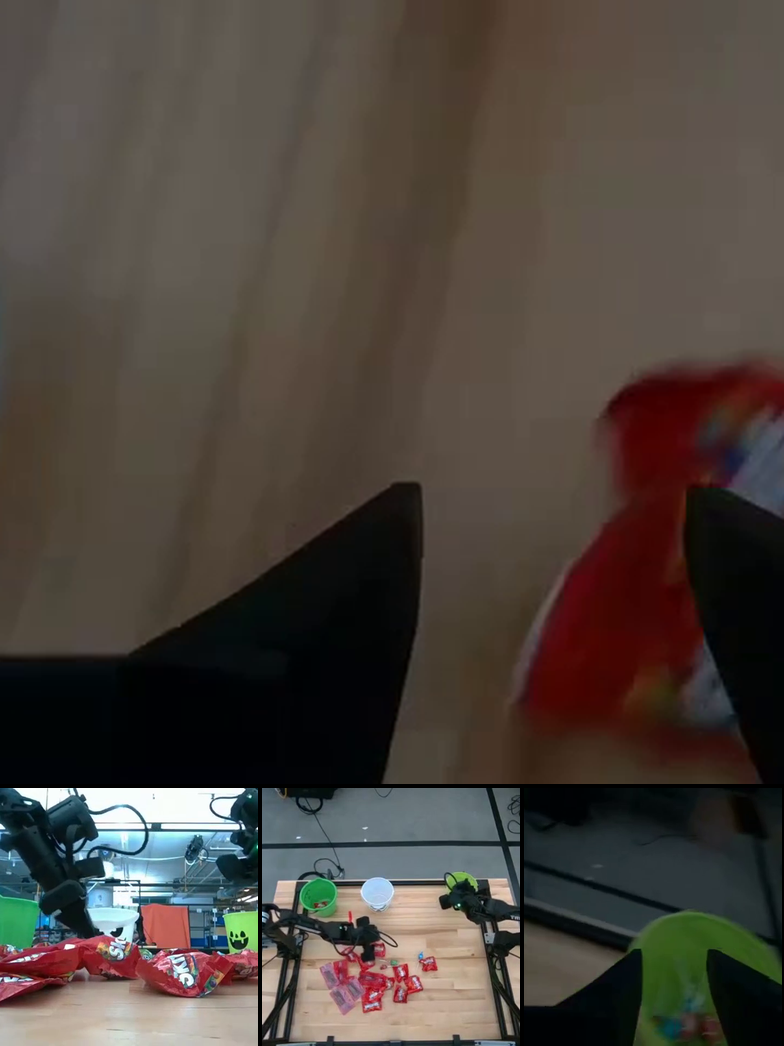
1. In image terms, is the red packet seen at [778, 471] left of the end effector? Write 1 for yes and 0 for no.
0
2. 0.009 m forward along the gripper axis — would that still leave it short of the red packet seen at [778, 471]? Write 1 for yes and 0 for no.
1
